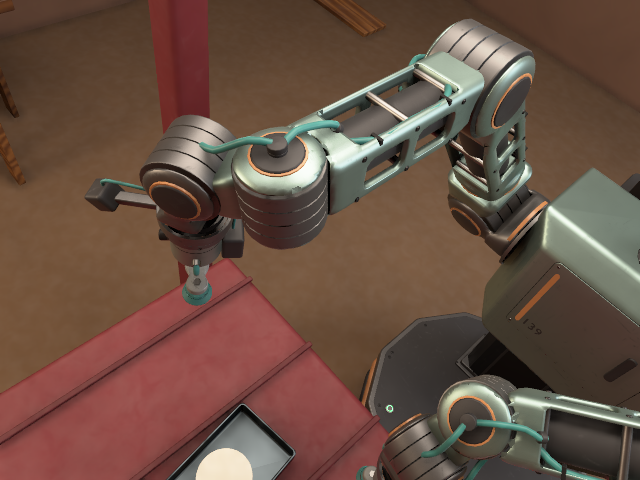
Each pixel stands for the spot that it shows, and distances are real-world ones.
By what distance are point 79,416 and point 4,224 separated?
120.8cm

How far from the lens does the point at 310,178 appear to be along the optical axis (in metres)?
0.38

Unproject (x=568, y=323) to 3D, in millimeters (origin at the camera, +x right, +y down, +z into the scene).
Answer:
(371, 124, 786)

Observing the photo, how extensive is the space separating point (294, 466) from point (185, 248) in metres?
0.43

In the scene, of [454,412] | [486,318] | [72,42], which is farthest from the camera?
[72,42]

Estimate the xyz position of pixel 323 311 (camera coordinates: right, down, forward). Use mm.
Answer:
(11, 231, 1706)

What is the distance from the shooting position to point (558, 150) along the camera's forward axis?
7.800 feet

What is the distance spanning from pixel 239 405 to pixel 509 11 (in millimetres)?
2841

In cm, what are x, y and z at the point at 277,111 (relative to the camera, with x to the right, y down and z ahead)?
(-18.1, -54.7, 224.3)

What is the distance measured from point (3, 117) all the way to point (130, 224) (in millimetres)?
713

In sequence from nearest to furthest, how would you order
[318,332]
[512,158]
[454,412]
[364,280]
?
[454,412] → [512,158] → [318,332] → [364,280]

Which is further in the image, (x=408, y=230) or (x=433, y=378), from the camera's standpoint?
(x=408, y=230)

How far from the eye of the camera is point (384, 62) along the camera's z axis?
101.33 inches

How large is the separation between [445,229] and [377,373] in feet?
2.72

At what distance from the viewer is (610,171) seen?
92.36 inches

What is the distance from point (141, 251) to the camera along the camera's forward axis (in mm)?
1734

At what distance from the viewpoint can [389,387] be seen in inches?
51.79

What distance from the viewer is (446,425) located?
0.50 meters

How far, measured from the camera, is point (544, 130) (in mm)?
2448

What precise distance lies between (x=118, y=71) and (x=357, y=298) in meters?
1.42

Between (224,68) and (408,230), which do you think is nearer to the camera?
(408,230)

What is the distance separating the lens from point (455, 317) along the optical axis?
1.47 meters
